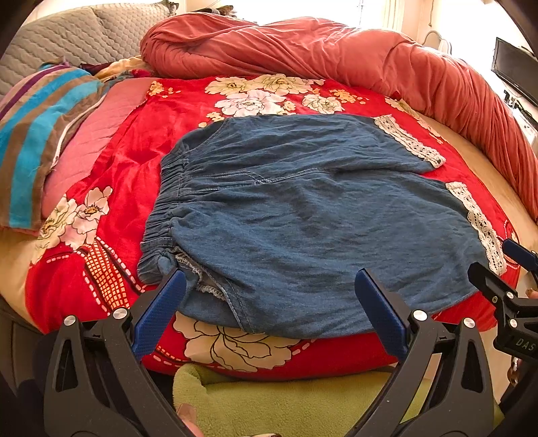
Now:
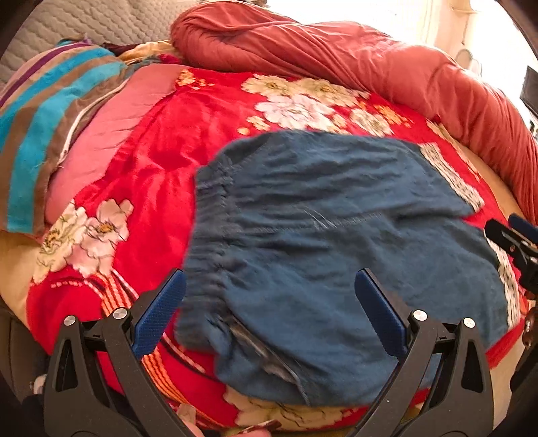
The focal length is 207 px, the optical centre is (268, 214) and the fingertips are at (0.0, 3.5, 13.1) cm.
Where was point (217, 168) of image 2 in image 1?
[177, 153]
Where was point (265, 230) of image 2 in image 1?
[210, 189]
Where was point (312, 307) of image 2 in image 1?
[245, 240]
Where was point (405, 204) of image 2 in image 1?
[342, 159]
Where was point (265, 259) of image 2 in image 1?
[208, 208]
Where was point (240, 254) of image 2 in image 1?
[187, 205]
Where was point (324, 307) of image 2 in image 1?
[258, 241]
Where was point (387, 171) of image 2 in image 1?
[330, 139]
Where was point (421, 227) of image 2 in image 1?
[364, 179]
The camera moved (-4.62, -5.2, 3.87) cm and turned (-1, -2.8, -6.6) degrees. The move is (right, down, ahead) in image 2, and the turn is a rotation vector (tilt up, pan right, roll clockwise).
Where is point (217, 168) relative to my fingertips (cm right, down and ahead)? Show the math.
Match in image 1: (177, 153)
Lens distortion: too large to triangulate
Depth ≈ 23.6 cm
Right of the camera ≈ -6.1 cm
Down from the camera ≈ -5.5 cm
From the fingertips = (right, down, depth) - fingertips = (-6.1, -5.5, 23.6) - (0.0, 3.5, 13.1) = (-6.1, -9.0, 10.5) cm
Between the fingers? no
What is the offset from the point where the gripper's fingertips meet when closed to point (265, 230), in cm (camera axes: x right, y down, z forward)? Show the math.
Match in image 1: (210, 189)
Lens distortion: small
With the camera's turn undone = (210, 189) rotated by (1, 2.8, 6.6) degrees = (224, 180)
Shift in y = 180 - 230 = -50 px
Pixels from centre = 180 - 214 = -34 px
Depth = (focal length * move down - pixels from centre * move ahead) / shift = (207 * (-5.2) - (-34) * 3.87) / (-50) = (-1076.4 - (-131.58)) / (-50) = -944.82 / (-50) = 18.9 cm
Right of the camera = (x - centre x) * depth / focal length = (265 - 268) * 18.9 / 207 = -0.3 cm
Down from the camera = (y - centre y) * depth / focal length = (230 - 214) * 18.9 / 207 = 1.5 cm
From the fingertips = (right, down, depth) - fingertips = (-0.3, 1.5, 18.9) - (0.0, 3.5, 13.1) = (-0.3, -2.0, 5.8) cm
Between the fingers? no
